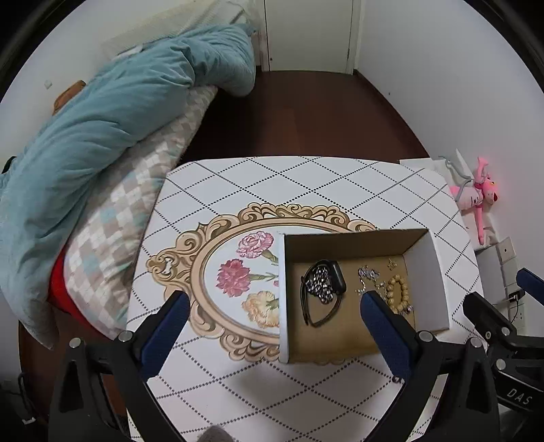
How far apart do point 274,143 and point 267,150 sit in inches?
2.70

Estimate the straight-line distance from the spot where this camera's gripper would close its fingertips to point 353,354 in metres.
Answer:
0.107

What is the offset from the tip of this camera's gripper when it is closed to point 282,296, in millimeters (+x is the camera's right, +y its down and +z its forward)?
(7, 21, 40)

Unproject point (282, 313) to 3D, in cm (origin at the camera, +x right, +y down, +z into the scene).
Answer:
(0.7, 6.9, 16.4)

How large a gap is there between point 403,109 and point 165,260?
5.004 feet

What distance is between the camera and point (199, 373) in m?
0.195

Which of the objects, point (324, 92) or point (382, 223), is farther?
point (324, 92)

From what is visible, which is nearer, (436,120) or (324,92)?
(436,120)

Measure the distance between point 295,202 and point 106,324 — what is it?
36.4 centimetres

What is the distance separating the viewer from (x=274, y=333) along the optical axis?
218mm

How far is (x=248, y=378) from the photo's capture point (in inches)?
7.59

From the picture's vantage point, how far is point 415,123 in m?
0.929

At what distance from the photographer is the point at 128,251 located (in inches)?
11.17

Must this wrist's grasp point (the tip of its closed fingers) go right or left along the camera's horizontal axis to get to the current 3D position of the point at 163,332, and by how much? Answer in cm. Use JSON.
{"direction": "left", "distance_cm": 4.9}

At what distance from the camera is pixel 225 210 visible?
30.1 centimetres

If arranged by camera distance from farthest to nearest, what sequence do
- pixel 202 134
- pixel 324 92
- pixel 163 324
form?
pixel 324 92, pixel 202 134, pixel 163 324

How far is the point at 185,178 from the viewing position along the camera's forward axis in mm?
339

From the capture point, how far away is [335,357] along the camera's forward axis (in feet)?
0.491

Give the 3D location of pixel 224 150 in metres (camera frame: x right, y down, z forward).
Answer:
(-0.265, -0.434, 1.040)

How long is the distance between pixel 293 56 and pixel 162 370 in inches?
90.43

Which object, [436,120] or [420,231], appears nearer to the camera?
[420,231]

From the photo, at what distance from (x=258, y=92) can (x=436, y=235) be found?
1.604 metres

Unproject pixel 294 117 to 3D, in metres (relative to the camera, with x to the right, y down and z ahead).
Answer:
(0.130, -0.712, 1.168)

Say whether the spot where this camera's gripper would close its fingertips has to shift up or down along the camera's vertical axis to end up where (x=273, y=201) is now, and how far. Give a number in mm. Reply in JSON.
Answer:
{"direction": "up", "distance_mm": 77}

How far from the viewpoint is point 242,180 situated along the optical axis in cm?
32.8

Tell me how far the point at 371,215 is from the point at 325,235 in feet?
0.436

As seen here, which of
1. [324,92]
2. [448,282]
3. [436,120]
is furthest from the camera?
[324,92]
